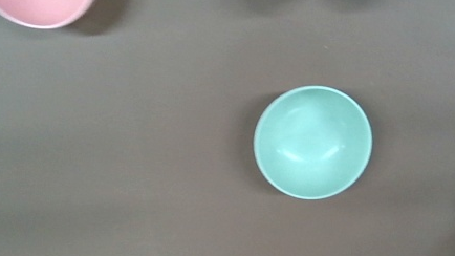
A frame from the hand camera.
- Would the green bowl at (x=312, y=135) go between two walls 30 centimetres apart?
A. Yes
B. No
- A
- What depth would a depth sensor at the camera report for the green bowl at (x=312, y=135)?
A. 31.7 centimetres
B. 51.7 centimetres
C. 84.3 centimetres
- B
